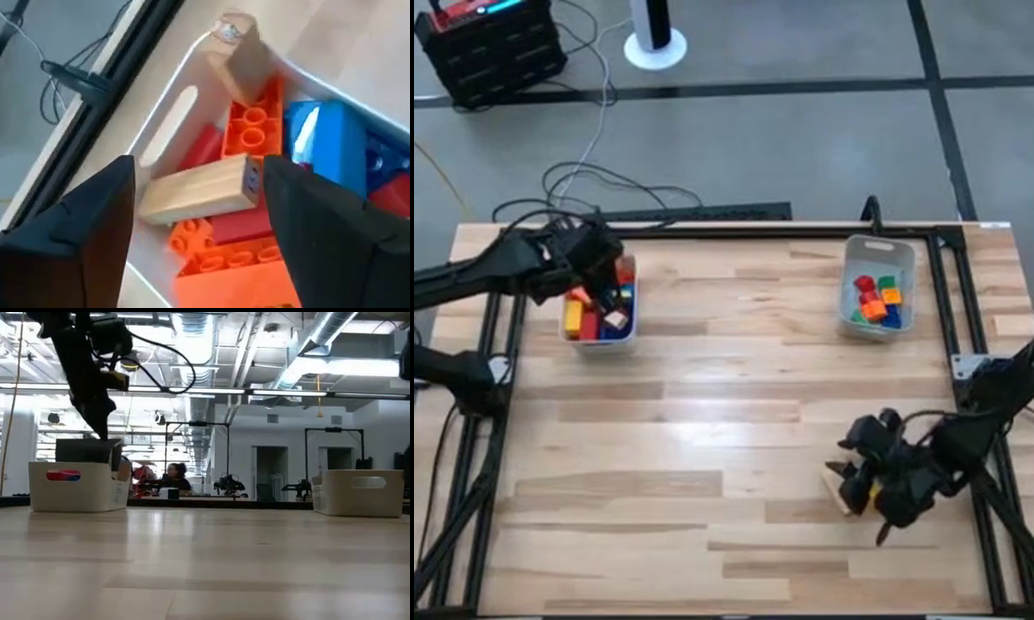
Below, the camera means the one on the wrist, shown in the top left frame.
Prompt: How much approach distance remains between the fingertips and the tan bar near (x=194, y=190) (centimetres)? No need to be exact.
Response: Estimated 8 centimetres.

